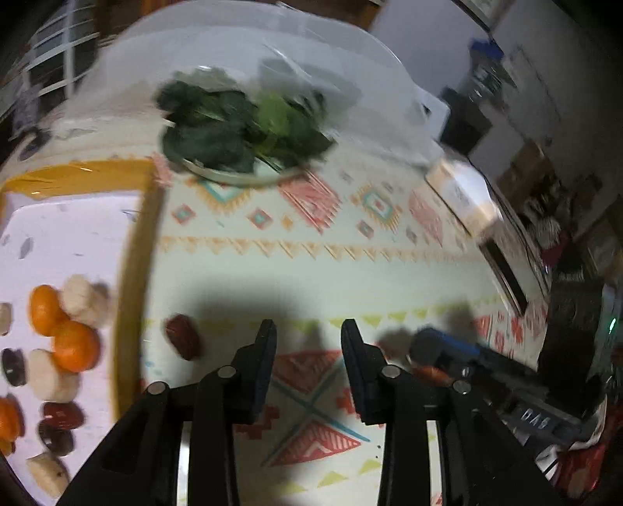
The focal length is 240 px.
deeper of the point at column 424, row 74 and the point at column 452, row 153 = the point at column 424, row 74
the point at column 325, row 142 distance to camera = 236 mm
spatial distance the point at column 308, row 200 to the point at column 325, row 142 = 68 mm
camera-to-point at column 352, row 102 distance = 314 mm
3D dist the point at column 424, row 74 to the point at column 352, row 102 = 1368 mm
